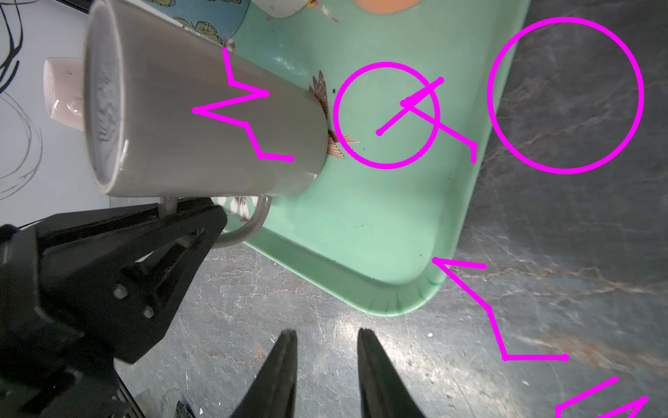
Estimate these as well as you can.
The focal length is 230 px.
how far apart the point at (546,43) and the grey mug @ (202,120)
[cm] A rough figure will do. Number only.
16
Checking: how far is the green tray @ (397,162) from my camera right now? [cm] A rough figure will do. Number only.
15
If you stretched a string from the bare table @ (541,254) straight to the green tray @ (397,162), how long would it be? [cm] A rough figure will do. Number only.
8
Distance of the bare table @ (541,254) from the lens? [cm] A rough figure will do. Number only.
11
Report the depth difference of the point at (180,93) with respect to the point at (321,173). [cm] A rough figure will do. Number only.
-8
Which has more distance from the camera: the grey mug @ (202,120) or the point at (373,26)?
point at (373,26)
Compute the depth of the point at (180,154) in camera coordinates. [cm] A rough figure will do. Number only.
11
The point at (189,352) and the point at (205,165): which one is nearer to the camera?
point at (205,165)
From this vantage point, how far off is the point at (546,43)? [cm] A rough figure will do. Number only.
11
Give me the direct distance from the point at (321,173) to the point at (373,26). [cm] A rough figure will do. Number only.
9
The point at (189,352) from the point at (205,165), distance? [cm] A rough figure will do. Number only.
32
